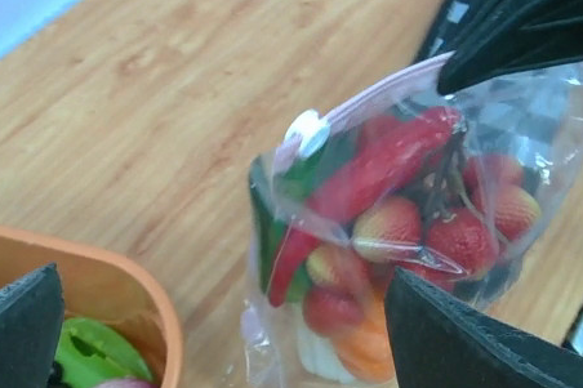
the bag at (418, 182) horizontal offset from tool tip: 9.0 cm to the right
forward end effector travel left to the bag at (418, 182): 9.6 cm
